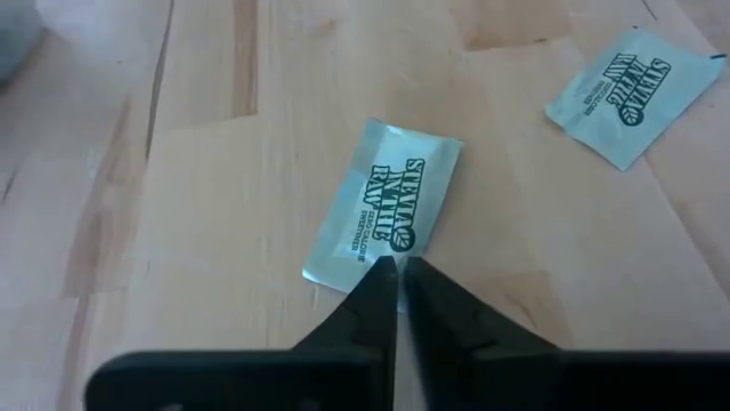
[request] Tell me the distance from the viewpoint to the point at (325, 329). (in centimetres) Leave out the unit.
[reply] 6.5
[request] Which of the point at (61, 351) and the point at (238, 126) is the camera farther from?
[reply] point at (238, 126)
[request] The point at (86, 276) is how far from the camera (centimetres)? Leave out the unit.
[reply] 11.9
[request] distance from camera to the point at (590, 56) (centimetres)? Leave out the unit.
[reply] 13.8
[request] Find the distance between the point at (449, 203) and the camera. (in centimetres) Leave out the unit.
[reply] 11.7
